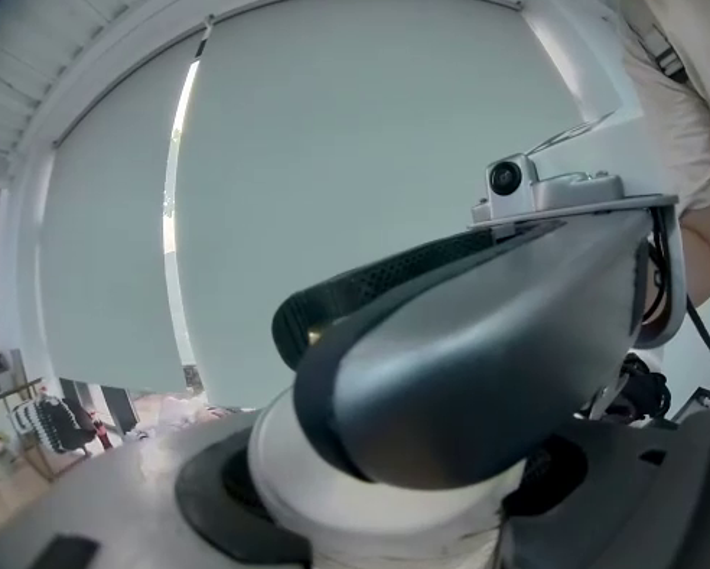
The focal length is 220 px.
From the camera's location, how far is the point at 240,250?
642 mm

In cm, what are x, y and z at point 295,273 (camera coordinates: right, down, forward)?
(-17.4, -3.2, 63.0)

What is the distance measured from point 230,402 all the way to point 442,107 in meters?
1.25

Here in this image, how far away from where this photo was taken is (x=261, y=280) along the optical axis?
0.64m

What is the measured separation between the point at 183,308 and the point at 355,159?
2.441 ft

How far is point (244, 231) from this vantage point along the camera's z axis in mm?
640

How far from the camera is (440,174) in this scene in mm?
598

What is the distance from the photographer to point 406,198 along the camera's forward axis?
0.60m

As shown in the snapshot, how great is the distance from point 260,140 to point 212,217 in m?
0.29

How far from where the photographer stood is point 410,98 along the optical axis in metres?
0.61

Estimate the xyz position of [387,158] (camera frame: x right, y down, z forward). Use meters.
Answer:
(0.091, -0.387, 0.610)

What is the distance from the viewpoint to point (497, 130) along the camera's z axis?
1.948 ft

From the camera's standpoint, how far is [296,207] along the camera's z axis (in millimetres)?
626

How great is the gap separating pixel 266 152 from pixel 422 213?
1.737 feet

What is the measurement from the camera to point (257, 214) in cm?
63.6

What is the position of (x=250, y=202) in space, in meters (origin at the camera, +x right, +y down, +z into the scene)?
(-0.327, -0.252, 0.637)

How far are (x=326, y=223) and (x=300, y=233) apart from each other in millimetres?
81

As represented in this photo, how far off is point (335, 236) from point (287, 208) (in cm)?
16.8
